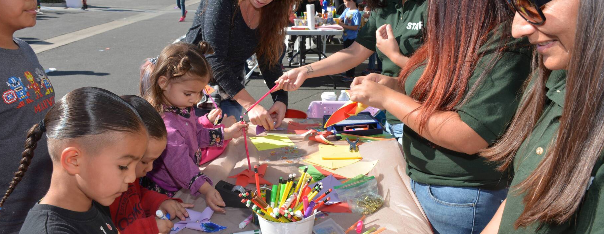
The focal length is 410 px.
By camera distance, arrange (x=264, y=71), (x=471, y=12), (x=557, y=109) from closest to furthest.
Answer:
(x=557, y=109)
(x=471, y=12)
(x=264, y=71)

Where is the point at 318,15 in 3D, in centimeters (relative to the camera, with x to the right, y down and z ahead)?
(30, -183, 740)

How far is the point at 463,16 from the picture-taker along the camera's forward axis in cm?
133

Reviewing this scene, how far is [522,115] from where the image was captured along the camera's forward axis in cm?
118

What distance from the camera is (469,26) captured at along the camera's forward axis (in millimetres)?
1323

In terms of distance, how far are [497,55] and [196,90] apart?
3.98 ft

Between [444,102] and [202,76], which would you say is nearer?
[444,102]

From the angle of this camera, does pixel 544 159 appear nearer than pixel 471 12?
Yes

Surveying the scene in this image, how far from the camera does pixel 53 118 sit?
1.16 meters

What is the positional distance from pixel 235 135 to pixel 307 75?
1.61 ft

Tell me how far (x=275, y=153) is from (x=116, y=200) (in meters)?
0.83

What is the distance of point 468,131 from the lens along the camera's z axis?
4.19 feet

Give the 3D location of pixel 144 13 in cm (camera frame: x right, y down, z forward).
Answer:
(-569, -373, 1485)

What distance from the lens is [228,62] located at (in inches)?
90.1

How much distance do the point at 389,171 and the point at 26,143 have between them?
1.36m

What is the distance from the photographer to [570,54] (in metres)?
0.90

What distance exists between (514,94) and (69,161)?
1306mm

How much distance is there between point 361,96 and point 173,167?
0.81m

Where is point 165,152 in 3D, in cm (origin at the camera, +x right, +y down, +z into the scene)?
(-56, 15, 170)

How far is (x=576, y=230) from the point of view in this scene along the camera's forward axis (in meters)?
0.86

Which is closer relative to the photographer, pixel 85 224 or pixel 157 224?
pixel 85 224

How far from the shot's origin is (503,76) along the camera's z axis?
125 cm

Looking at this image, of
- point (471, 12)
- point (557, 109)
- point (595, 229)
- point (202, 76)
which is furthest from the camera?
point (202, 76)
